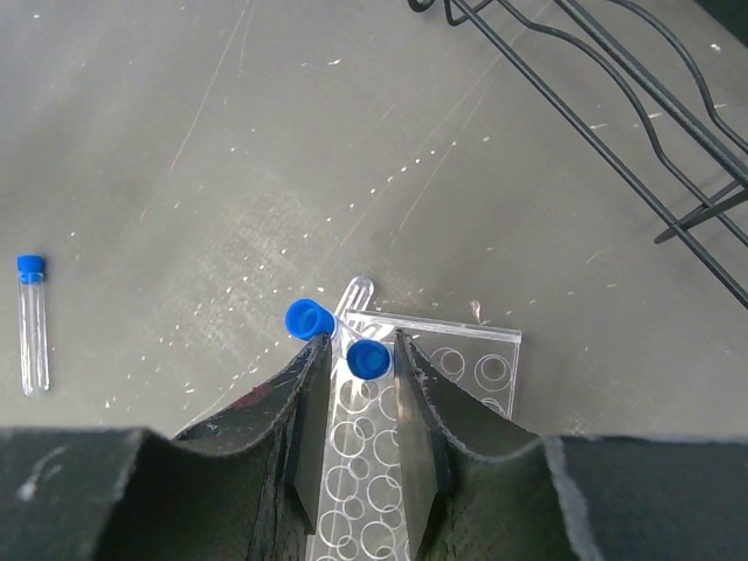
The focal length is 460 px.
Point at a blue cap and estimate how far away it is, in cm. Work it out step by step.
Location: (367, 357)
Opposite edges: (347, 353), (388, 366)
Apparent span = sqrt((388 - 347)**2 + (366 - 353)**2) = 43 px
Physical span ~ 1.4 cm
Depth = focal length * physical span / apparent span = 460 * 1.4 / 43 = 15.0 cm
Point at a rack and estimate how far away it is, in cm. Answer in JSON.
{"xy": [713, 209], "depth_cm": 16.1}
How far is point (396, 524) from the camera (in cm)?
21.5
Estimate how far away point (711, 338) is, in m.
0.196
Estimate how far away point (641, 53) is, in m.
0.217
